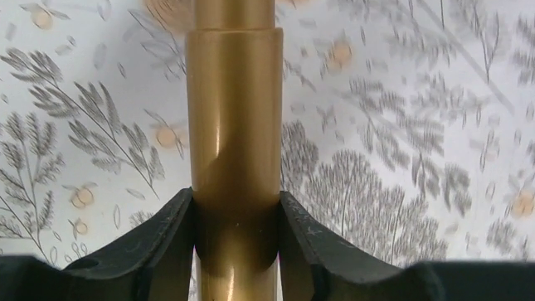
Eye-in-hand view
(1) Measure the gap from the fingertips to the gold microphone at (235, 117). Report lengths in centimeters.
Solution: 4.7 centimetres
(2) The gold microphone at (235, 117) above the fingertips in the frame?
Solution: yes
